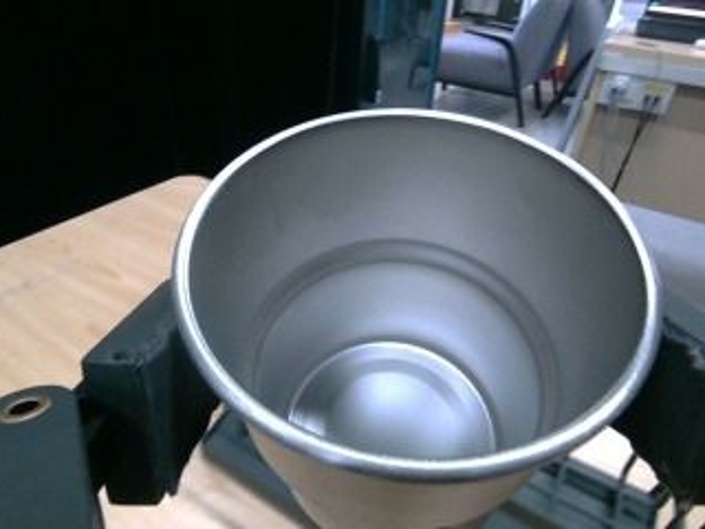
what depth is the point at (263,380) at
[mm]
roughly 102 mm

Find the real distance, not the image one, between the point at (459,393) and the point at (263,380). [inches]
roughly 2.0 in

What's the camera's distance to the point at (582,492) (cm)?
roughly 23.9 cm

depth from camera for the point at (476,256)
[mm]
roughly 103 mm

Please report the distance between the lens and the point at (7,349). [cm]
roughly 34.8 cm

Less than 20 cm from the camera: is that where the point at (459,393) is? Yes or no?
yes

